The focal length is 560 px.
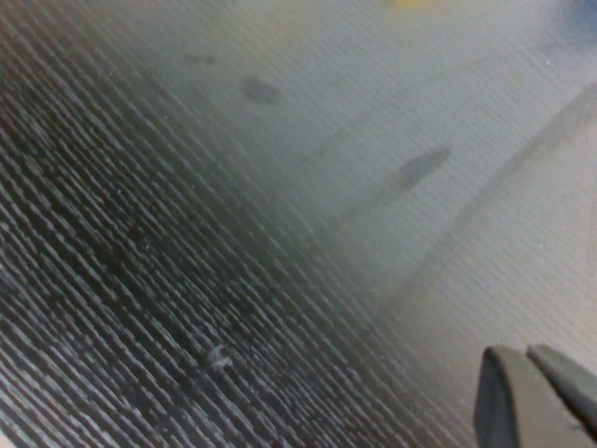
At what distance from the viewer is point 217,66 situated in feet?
0.721

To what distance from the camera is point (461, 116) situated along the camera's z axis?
243 millimetres

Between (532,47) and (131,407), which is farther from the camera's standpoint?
(532,47)

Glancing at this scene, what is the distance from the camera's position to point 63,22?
0.206m

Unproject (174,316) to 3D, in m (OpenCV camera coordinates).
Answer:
(-0.037, 0.028, 0.181)

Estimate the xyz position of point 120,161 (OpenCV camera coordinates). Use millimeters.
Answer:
(-58, -24, 194)

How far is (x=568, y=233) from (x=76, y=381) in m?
0.201

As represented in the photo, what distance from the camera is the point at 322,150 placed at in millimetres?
221

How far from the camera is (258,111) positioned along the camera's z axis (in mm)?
220

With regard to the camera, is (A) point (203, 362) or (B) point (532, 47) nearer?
(A) point (203, 362)

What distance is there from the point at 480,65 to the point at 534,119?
34 mm

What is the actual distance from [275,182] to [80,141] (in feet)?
0.228

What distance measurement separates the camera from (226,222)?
0.637 feet

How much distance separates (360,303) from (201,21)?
5.07 inches

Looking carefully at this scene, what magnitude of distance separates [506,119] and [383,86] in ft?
0.188

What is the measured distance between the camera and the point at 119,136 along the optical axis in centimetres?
20.1

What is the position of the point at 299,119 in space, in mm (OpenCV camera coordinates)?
(4, -44, 223)

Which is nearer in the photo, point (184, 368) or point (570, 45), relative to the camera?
point (184, 368)

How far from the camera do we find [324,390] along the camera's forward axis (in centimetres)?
18.7

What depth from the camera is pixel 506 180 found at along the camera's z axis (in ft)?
0.786

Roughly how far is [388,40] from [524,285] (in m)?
0.118
